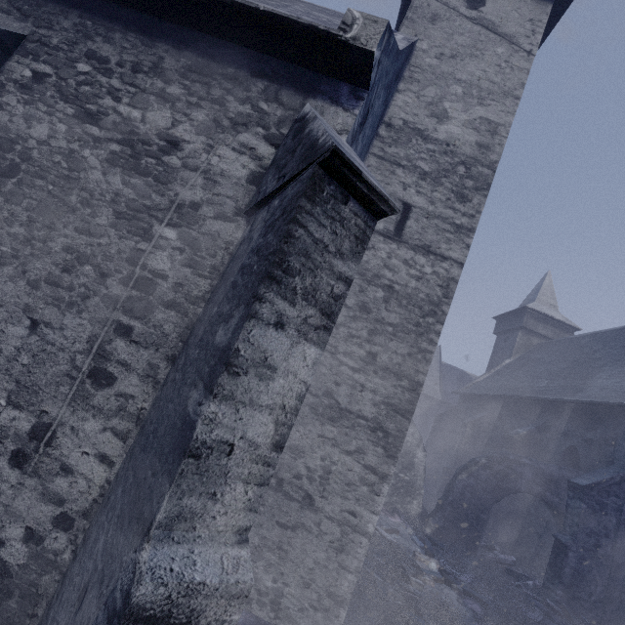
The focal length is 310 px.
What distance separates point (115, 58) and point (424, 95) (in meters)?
5.80

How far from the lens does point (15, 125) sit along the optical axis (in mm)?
3668

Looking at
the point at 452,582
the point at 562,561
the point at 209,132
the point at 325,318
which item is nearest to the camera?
the point at 325,318

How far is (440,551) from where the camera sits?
10227 millimetres

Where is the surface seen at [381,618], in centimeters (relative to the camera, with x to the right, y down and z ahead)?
(122, 541, 552)

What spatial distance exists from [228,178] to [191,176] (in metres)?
0.41

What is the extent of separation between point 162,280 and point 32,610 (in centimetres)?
299

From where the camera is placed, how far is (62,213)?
3418 millimetres

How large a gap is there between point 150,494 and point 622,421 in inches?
614

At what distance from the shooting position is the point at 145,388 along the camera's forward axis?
301cm

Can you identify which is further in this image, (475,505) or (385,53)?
(475,505)

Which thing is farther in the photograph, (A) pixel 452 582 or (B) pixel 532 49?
(A) pixel 452 582

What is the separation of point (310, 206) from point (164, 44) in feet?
12.5

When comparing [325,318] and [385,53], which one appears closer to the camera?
[325,318]

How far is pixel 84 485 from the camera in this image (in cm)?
281

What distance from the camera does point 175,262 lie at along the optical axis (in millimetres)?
3303

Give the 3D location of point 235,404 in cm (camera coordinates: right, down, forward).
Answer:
(-45, 54, 182)

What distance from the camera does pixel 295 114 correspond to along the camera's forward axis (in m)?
3.74

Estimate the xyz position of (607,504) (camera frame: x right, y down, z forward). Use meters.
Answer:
(9.64, 6.26, 10.20)

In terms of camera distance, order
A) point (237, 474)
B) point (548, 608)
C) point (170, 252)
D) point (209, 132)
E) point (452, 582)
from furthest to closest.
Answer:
point (548, 608) → point (452, 582) → point (209, 132) → point (170, 252) → point (237, 474)

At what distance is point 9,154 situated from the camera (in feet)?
11.7

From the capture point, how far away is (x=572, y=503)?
1052 centimetres

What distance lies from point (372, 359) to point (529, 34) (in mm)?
8257
